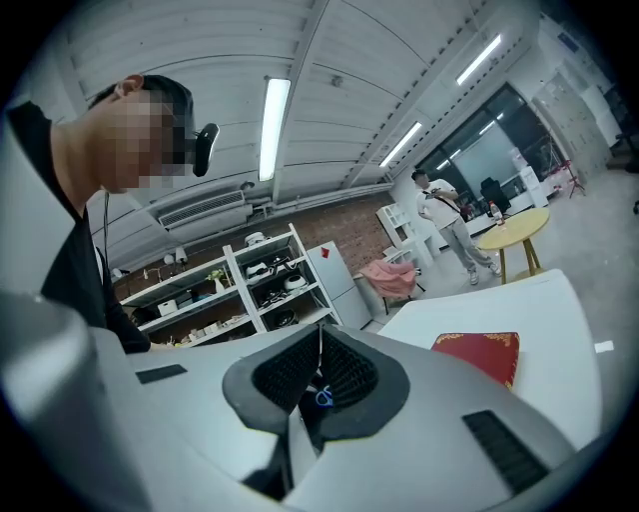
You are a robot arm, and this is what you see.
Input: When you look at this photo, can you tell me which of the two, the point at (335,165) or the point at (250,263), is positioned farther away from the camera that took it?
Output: That's the point at (335,165).
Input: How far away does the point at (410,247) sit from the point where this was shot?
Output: Depth: 3.47 m.
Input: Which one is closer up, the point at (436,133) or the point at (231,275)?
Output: That's the point at (231,275).
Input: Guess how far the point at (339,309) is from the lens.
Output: About 2.22 m from the camera.
